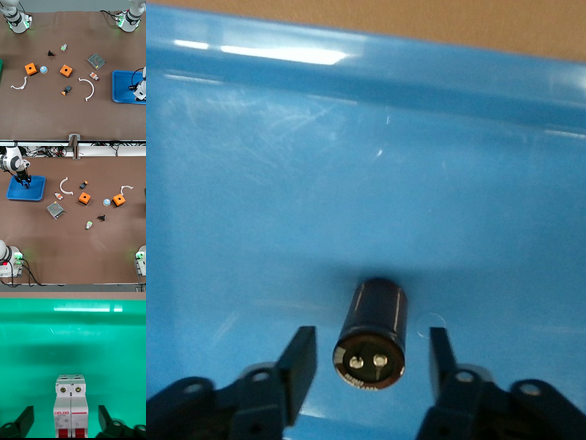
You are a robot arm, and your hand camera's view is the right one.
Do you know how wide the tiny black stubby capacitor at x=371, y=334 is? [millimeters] 27 millimeters
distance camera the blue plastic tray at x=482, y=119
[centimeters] 15.6 centimeters
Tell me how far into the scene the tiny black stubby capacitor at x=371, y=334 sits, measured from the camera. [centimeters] 13.8 centimeters
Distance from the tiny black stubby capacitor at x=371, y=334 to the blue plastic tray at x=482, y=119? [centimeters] 10.2 centimeters
